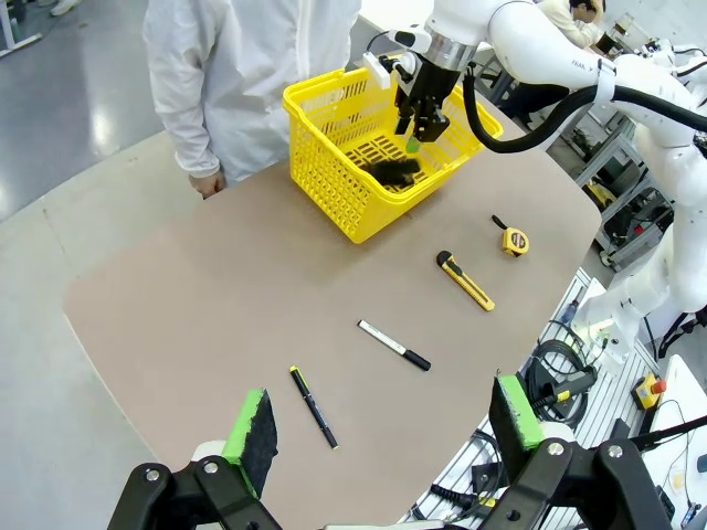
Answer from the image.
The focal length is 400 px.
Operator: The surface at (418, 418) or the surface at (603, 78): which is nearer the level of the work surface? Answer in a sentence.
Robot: The surface at (418, 418) is lower.
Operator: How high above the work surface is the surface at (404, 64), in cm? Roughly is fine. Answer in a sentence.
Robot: It's 28 cm up.
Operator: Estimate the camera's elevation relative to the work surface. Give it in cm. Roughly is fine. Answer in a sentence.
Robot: It's 58 cm up.
